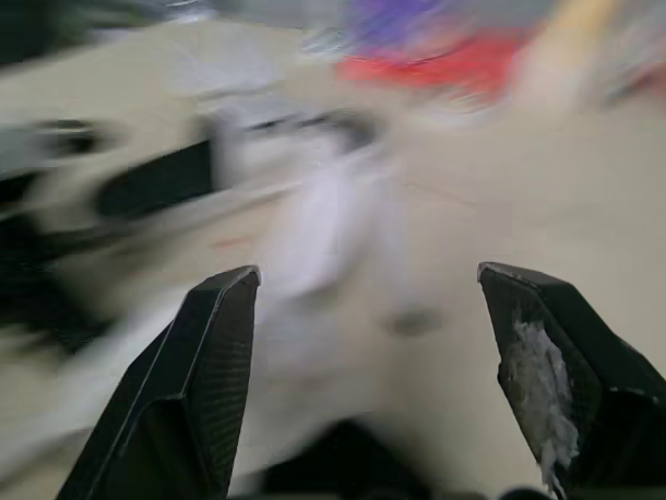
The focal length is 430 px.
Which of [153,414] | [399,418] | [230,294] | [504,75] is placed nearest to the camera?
[153,414]

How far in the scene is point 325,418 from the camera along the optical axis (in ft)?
0.638

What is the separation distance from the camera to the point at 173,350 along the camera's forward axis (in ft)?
0.215

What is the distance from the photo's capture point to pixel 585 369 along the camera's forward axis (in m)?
0.060

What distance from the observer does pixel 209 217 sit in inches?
12.49

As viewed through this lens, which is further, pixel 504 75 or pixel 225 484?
pixel 504 75

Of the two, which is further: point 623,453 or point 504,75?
point 504,75

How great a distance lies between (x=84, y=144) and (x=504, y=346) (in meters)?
0.217

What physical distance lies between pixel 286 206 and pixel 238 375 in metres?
0.247

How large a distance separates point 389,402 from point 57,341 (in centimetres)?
17.1

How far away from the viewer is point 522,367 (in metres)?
0.078

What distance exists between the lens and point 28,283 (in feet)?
0.666

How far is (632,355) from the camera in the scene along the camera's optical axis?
0.061 m

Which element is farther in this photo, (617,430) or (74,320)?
(74,320)

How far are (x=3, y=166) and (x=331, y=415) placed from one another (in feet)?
0.587

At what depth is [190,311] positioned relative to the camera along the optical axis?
0.241 ft

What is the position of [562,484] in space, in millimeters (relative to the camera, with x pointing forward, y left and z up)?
(65, -36, -37)

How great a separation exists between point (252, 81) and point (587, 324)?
1.800 ft

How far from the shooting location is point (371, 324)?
236 millimetres

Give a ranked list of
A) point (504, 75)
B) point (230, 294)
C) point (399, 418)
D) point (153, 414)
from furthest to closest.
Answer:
1. point (504, 75)
2. point (399, 418)
3. point (230, 294)
4. point (153, 414)

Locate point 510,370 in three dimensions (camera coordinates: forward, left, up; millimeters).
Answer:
(84, -35, -24)

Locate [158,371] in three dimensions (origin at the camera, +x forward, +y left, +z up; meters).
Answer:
(0.062, 0.026, -0.018)
